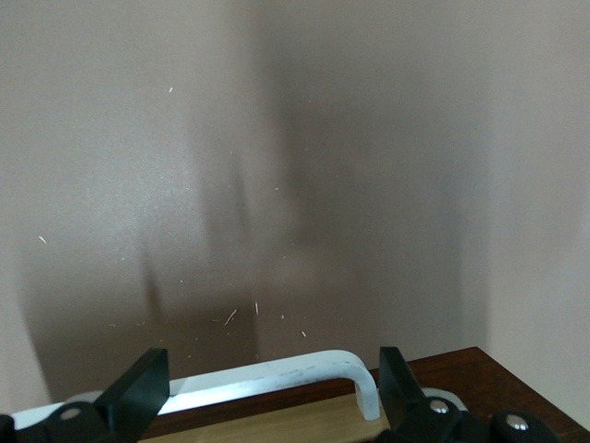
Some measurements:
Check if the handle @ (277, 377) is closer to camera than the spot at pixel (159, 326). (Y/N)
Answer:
Y
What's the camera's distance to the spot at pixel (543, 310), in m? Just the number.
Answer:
0.349
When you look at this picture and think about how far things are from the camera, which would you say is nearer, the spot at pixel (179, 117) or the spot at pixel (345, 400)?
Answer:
spot at pixel (345, 400)
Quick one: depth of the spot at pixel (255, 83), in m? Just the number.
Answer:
0.265
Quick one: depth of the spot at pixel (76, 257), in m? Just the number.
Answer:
0.268
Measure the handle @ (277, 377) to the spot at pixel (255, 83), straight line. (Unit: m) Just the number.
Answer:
0.205
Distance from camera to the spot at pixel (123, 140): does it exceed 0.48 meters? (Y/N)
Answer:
N
